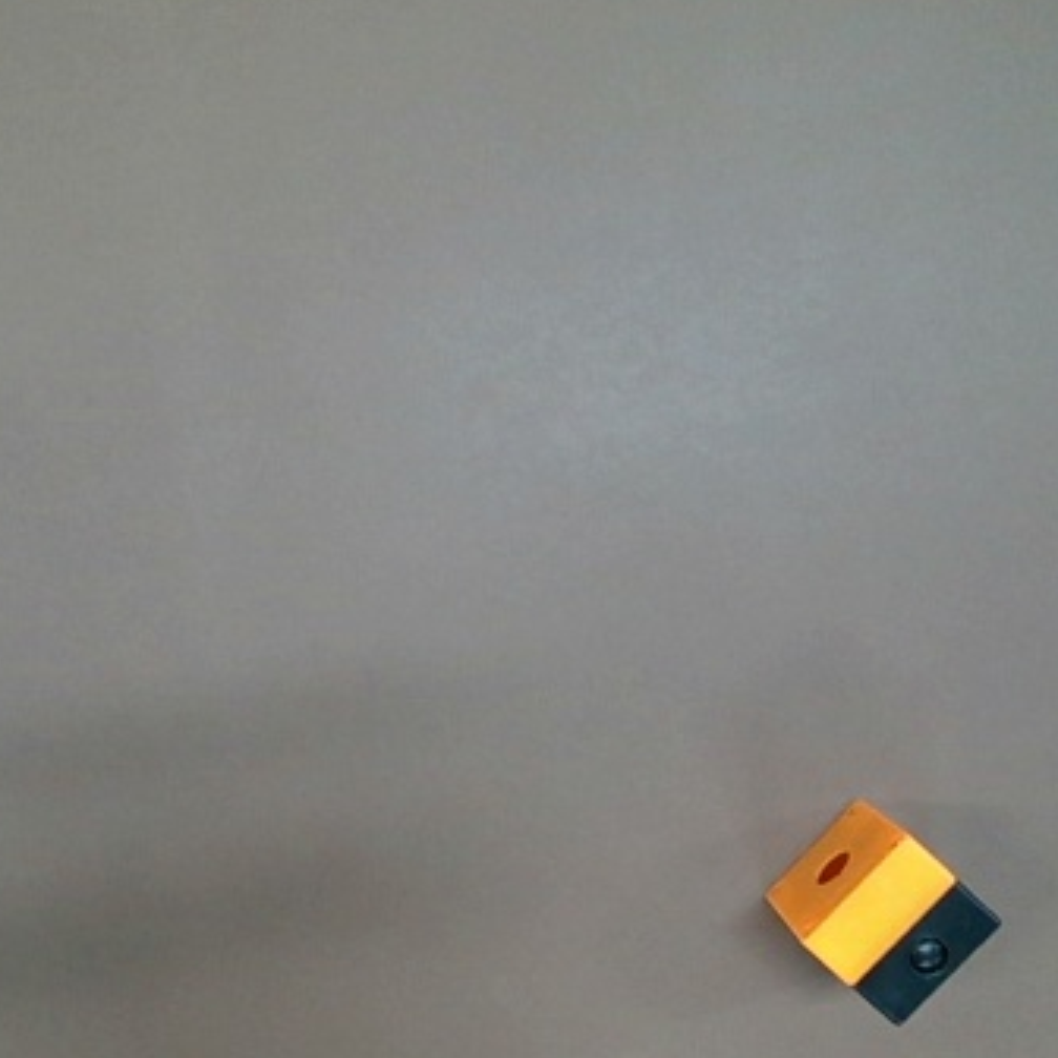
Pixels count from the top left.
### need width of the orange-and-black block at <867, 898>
Roughly 8.9 cm

